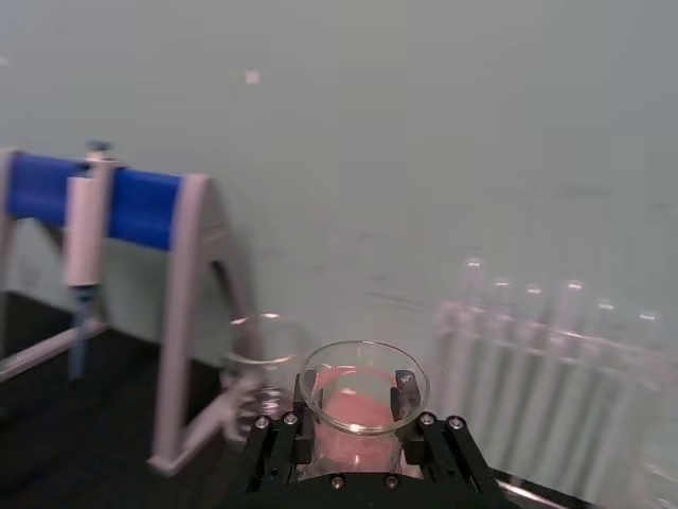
Query: How much distance separates the camera from the point at x=142, y=353? In m, please.
Result: 0.577 m
Query: How far into the scene is the point at x=616, y=280, counting from the camera? In m, please.
Result: 0.324 m
Query: For this image, determine the depth of the point at x=636, y=280. In m, please.
Result: 0.318 m
Query: From the viewpoint of this shot, is the point at x=153, y=388 under 1 m away?
Result: yes
